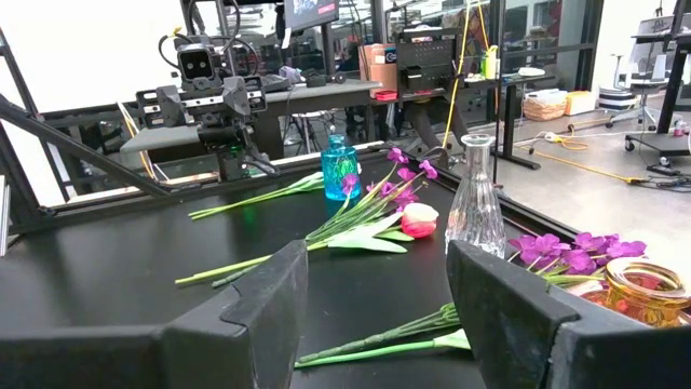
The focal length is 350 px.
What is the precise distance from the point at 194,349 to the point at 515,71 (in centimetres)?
340.8

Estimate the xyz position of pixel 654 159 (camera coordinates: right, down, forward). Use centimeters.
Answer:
(255.9, -29.4, 293.2)

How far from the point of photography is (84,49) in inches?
100.20

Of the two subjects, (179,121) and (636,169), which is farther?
(636,169)

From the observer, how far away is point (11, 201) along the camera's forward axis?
1.964ft

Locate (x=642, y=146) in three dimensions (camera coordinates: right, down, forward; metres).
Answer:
(2.697, -0.443, 3.217)

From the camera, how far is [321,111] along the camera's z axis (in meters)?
1.093

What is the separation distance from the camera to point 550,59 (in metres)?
4.673

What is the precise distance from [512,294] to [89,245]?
64.9 centimetres

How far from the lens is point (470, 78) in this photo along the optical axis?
105.71 inches

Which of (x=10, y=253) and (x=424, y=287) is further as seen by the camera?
(x=10, y=253)

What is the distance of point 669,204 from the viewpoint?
7.284 ft

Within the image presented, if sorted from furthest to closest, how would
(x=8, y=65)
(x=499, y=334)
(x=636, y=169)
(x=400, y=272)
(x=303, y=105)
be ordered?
(x=636, y=169), (x=8, y=65), (x=303, y=105), (x=400, y=272), (x=499, y=334)

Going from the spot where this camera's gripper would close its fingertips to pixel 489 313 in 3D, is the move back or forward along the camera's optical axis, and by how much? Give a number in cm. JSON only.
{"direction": "back", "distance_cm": 2.9}

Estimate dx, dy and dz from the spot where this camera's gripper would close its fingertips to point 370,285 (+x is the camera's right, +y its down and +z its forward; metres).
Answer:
(0.010, 0.082, 0.275)

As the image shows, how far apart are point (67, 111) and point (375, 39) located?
2748 mm

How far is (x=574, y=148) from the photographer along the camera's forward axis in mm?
3346

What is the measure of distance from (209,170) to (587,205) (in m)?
2.386

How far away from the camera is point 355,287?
1.256 feet

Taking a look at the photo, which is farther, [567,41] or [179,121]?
[567,41]

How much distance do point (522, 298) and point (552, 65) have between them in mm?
5637

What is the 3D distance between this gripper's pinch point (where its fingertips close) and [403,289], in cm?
28.0

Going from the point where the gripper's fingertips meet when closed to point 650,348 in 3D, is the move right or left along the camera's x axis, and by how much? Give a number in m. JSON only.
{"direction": "right", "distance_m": 0.026}

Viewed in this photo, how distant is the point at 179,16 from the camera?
273.7 cm

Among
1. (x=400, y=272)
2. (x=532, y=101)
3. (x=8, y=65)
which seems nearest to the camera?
(x=400, y=272)

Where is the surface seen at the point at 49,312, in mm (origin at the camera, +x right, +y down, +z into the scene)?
(-342, 134, 391)

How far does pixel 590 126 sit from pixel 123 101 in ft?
15.372
